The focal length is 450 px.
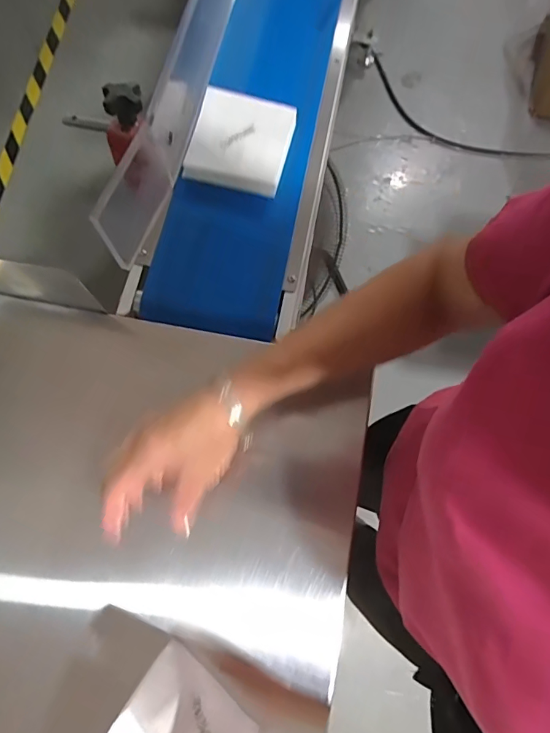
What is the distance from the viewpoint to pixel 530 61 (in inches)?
70.41

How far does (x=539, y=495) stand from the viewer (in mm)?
197

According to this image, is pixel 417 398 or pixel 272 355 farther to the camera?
pixel 417 398

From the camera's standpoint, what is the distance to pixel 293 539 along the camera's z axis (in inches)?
35.74

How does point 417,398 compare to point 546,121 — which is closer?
point 417,398

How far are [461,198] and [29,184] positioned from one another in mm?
1475

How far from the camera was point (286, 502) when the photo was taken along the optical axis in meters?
0.900

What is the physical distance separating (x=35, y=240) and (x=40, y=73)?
0.652m

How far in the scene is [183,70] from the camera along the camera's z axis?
60.5 centimetres

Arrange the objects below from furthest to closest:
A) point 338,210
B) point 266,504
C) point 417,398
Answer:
point 338,210, point 266,504, point 417,398

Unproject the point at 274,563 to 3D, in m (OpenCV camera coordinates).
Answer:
(-0.002, 0.395, 0.908)

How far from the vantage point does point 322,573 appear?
0.902 m

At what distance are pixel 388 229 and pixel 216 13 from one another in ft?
3.217

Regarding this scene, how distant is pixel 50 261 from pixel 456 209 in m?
1.430

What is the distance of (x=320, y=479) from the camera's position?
0.882m

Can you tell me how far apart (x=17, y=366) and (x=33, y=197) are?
3.744 feet

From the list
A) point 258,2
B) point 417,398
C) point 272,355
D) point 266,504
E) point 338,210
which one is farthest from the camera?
point 338,210

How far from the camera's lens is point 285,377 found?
1.187ft

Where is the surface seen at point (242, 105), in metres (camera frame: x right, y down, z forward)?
(-0.040, -0.317, 0.551)

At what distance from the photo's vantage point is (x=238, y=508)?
2.948ft

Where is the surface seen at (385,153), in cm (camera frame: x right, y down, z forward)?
(39.6, -76.1, 161.7)

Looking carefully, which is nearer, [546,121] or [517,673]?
[517,673]

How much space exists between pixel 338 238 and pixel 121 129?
3.294 ft
